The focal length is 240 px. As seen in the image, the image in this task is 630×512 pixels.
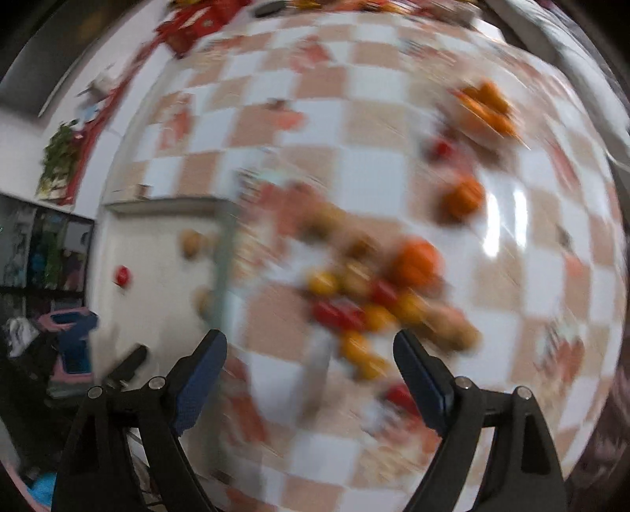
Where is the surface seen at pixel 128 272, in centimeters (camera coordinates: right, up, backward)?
(-21.1, -0.4, -22.5)

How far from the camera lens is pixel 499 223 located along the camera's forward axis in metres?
0.164

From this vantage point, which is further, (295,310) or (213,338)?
(295,310)

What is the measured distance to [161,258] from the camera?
22.7cm

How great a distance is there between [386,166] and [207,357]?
0.197m

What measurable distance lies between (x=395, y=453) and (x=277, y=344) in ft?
0.501

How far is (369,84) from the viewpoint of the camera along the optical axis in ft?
0.670

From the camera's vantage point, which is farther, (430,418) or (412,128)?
(412,128)

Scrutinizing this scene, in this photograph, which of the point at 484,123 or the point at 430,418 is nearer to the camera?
the point at 430,418

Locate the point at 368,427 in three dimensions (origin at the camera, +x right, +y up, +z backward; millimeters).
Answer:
(51, -137, -172)

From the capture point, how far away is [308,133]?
0.697 ft

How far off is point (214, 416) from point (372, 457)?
0.524ft

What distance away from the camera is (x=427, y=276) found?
0.490 ft

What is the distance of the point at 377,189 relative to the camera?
192 mm

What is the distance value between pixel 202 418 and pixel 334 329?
0.568 ft

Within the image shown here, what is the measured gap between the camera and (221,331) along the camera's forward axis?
0.202 m

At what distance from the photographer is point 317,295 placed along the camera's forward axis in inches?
7.06
